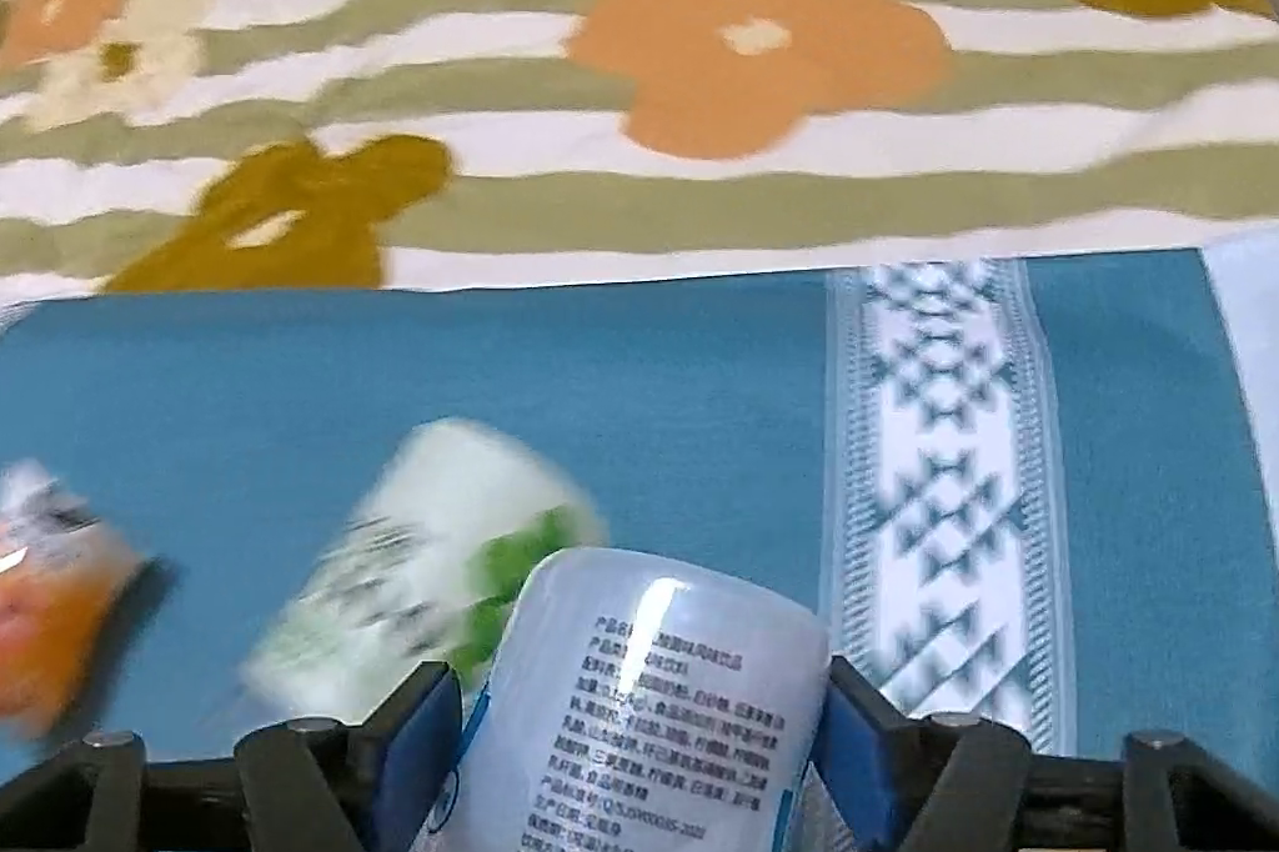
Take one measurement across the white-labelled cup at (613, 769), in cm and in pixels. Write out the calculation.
Actual span ≈ 4.4 cm
Edge pixels: (470, 735), (789, 812)
Span in pixels = √((789 - 470)² + (812 - 735)²) = 328 px
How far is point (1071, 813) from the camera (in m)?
0.080
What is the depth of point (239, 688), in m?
0.280
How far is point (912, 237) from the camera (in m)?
0.557
